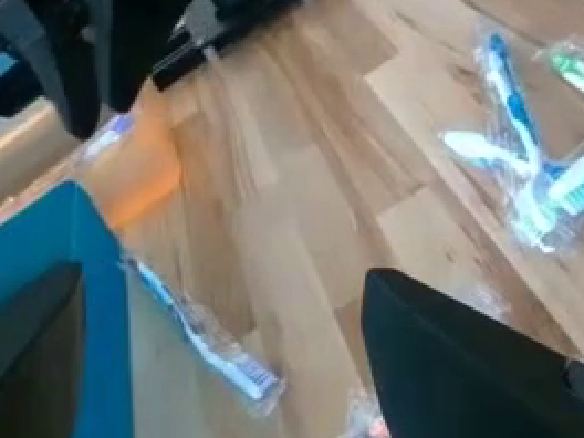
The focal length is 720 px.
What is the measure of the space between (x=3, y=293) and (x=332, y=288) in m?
0.299

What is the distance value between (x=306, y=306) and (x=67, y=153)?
0.406m

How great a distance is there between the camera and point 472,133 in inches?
16.89

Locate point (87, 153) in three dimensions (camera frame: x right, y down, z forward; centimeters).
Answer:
(-19.4, -6.1, 65.4)

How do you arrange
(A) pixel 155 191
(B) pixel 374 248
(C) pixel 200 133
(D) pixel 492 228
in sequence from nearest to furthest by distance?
(D) pixel 492 228 → (B) pixel 374 248 → (A) pixel 155 191 → (C) pixel 200 133

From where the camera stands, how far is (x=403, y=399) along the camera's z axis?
0.317 ft

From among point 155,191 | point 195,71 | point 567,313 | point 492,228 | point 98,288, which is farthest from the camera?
point 195,71

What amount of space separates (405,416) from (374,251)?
31.9 cm

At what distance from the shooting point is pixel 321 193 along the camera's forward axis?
47.7cm

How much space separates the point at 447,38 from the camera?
0.522 metres

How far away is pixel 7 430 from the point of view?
0.061 metres

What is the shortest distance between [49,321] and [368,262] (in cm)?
33.9

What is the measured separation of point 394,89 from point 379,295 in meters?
0.425

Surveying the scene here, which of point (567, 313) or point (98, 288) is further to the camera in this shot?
point (98, 288)

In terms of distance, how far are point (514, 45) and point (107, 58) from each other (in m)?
0.300

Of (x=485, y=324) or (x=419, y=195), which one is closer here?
(x=485, y=324)

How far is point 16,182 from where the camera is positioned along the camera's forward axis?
72.3cm

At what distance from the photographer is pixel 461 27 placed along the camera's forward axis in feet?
1.706

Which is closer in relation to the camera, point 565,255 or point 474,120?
point 565,255

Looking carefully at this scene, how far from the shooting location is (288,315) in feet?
1.361

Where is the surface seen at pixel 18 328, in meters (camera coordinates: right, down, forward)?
(-0.031, 0.012, 0.077)

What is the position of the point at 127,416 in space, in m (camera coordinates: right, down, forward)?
(-0.097, 0.116, 0.415)

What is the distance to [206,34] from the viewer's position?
2.343 feet
